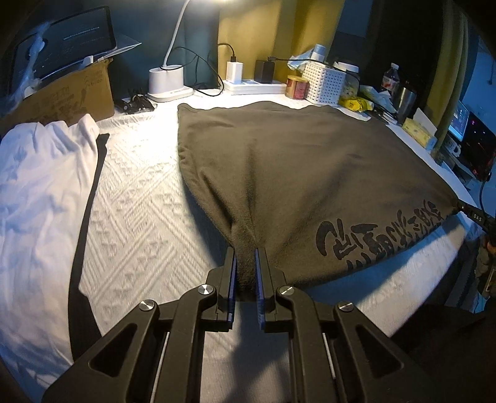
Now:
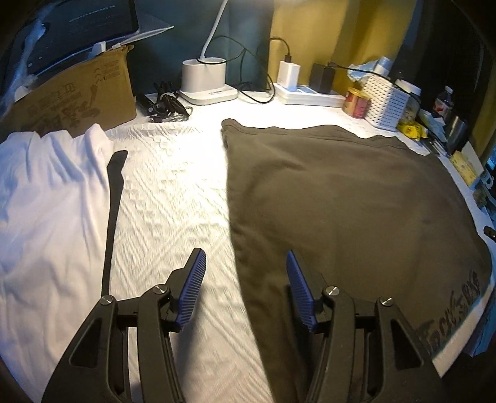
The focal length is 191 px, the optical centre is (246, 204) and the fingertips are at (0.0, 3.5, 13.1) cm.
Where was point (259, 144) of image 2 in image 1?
[205, 119]
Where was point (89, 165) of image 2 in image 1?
[83, 139]
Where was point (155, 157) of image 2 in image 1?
[129, 135]
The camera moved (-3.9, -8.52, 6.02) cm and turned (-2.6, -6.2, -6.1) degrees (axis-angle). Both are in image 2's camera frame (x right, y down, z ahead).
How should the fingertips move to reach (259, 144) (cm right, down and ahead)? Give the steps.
Match in image 1: (205, 119)
Lens distortion: too large to triangulate
Depth: about 21.3 cm
Right of the camera: about 1.5 cm
Down from the camera: about -7.0 cm
From the fingertips = (right, down, depth) - fingertips = (1.5, -7.0, 21.3) - (0.0, 3.5, 13.1) = (1.5, -10.5, 8.2) cm
If I closed now, would that point be between the fingertips? no
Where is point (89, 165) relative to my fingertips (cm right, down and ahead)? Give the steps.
Match in image 1: (83, 139)
Lens distortion: too large to triangulate
Depth: about 14.5 cm
Right of the camera: about -16.3 cm
Down from the camera: about -4.0 cm
From the fingertips = (right, down, depth) - fingertips = (-16.3, -4.0, 14.5) - (0.0, 3.5, 13.1) = (-16.3, -7.5, 1.4) cm
If I closed now, would that point be between the fingertips? no
